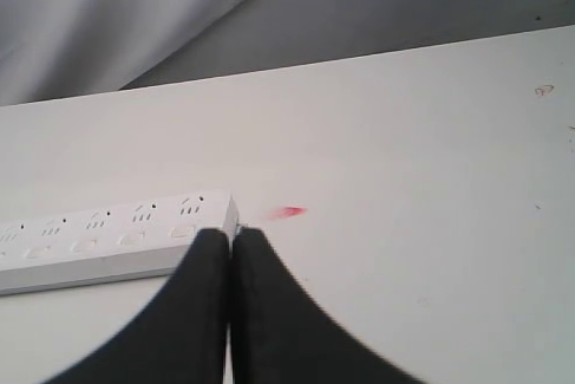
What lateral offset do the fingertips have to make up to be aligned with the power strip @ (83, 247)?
Left by 105 mm.
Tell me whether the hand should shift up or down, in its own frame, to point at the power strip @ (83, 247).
Down.
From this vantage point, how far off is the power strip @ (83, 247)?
450 mm.
